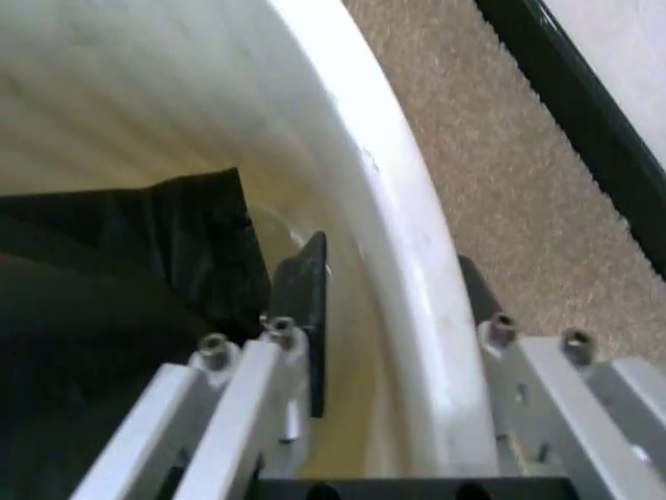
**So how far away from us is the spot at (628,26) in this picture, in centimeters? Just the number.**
22.9

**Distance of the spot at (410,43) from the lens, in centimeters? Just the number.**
34.8

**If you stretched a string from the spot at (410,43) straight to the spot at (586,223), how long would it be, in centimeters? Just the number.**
21.5

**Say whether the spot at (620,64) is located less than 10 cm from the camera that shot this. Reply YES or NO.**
NO

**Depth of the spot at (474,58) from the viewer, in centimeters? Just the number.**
33.8

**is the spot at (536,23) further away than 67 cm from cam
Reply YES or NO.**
NO

